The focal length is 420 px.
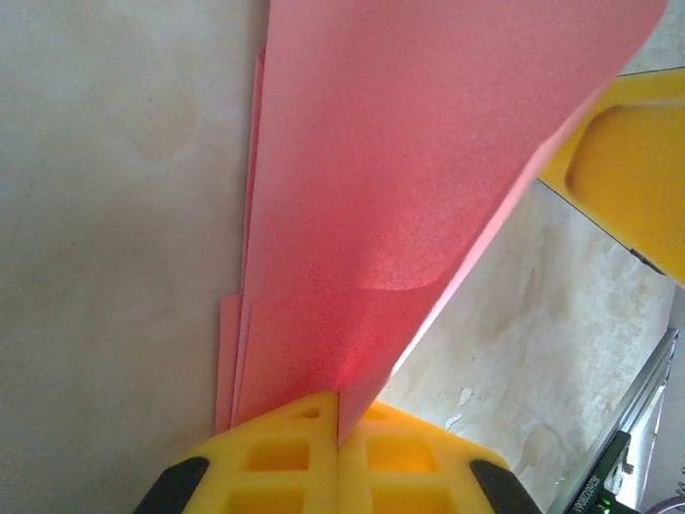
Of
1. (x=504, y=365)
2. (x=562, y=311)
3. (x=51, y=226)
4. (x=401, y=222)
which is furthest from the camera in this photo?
(x=562, y=311)

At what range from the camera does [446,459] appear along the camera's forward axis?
0.064 metres

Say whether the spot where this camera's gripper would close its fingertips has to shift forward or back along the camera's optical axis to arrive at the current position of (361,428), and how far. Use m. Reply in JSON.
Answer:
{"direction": "back", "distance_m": 0.020}

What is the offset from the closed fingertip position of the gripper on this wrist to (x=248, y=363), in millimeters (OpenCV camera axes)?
(-17, -15, -13)

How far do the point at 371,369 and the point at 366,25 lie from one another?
0.063m

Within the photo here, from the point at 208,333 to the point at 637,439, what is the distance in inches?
22.21

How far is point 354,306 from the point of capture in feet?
0.266

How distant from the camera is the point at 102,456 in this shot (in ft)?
0.223

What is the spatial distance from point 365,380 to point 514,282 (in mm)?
104

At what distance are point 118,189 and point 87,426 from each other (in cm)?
3.8

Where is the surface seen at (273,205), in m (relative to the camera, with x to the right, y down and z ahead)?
(-0.011, -0.010, 0.077)

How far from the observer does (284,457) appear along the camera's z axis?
72 mm

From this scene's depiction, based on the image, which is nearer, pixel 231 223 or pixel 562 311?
pixel 231 223

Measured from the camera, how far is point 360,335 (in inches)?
3.22

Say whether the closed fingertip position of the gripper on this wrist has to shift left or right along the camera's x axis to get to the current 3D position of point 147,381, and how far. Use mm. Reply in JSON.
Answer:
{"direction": "left", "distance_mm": 33}

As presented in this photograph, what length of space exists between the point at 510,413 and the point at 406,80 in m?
0.166

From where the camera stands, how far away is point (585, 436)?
11.77 inches

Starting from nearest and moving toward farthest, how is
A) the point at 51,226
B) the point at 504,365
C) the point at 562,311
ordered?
the point at 51,226, the point at 504,365, the point at 562,311

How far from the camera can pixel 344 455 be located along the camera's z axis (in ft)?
0.212

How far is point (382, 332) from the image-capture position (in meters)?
0.080

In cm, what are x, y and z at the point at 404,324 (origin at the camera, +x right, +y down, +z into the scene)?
(1.3, 1.2, 7.8)

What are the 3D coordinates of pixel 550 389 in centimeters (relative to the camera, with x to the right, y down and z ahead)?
(11.5, 6.8, 22.2)

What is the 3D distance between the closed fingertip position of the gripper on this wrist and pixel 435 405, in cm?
5.8

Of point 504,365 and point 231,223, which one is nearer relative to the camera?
point 231,223

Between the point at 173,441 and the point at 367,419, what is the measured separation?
0.117 ft

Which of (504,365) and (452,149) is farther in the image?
(504,365)

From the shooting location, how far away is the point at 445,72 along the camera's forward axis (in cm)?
7.5
